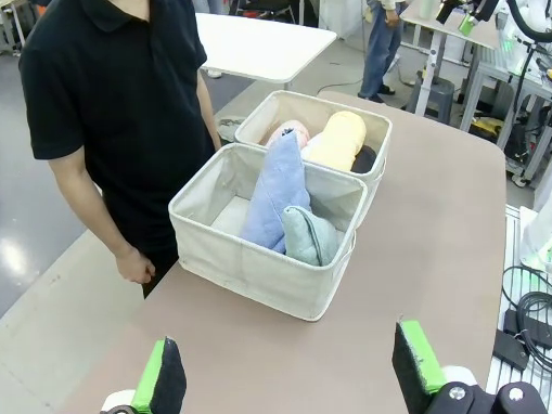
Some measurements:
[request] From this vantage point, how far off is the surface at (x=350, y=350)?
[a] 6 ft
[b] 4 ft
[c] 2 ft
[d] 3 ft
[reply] [c] 2 ft
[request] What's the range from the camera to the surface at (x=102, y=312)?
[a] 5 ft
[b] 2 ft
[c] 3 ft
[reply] [a] 5 ft
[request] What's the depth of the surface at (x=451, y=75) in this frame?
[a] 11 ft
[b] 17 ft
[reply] [a] 11 ft
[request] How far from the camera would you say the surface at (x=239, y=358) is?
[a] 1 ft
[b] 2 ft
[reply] [b] 2 ft
